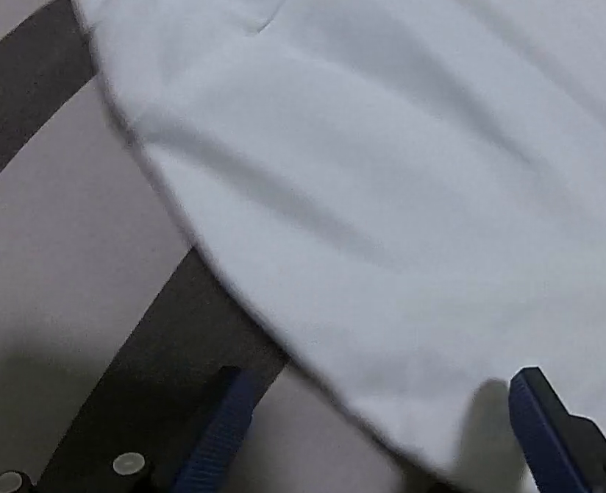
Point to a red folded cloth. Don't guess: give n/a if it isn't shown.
n/a
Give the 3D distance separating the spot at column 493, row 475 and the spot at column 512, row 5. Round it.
Measured point to point, the spot at column 493, row 475 and the spot at column 512, row 5 are 19 cm apart.
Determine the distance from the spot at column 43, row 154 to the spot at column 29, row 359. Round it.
The spot at column 43, row 154 and the spot at column 29, row 359 sit about 5 cm from each other.
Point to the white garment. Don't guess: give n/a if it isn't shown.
column 433, row 122
